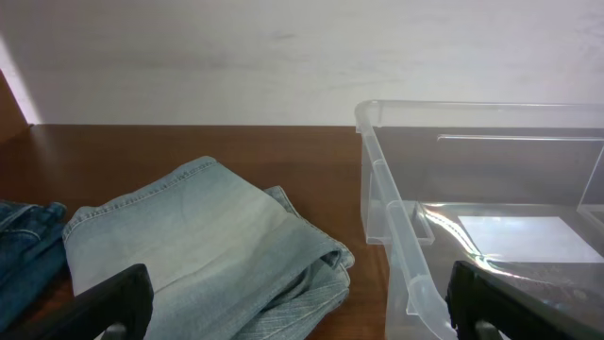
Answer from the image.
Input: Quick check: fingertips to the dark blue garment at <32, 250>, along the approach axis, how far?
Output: 14.7 centimetres
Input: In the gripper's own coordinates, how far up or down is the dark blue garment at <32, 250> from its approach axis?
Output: Down: 11.7 centimetres
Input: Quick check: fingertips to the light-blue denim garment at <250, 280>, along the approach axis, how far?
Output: 11.1 centimetres
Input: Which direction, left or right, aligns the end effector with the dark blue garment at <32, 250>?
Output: Left
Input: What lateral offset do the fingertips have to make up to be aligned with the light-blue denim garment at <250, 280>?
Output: Left: 4.2 centimetres
